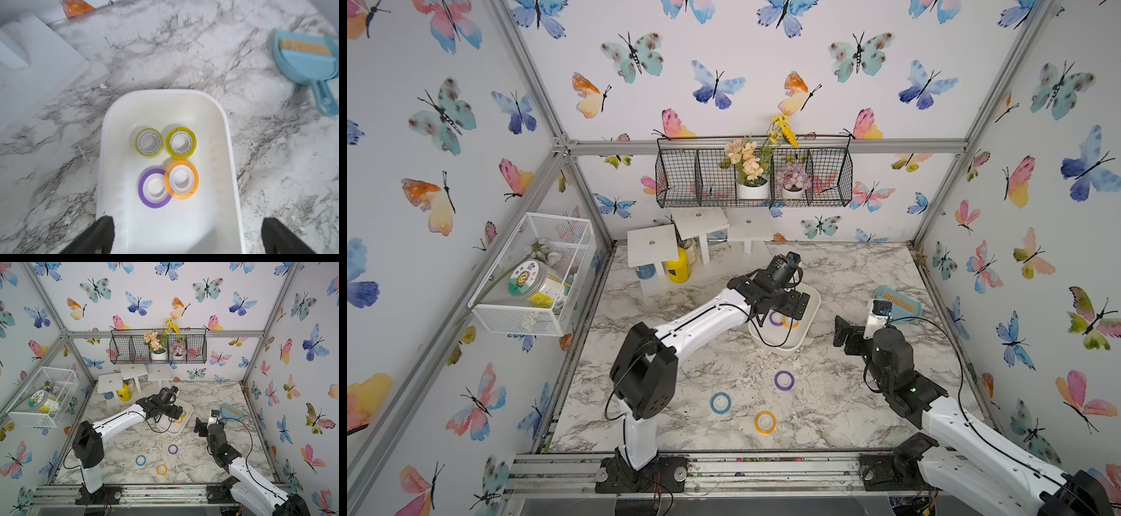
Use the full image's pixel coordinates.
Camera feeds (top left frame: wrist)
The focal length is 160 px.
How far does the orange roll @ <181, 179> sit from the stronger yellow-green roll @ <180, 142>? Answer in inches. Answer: ~2.1 in
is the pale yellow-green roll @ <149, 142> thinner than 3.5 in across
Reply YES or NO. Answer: YES
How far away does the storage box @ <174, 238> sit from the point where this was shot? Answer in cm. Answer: 22.9 cm or so.
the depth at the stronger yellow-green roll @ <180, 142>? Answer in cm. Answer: Looks like 25.8 cm.
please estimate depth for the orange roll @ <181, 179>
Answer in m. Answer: Roughly 0.245 m from the viewpoint.
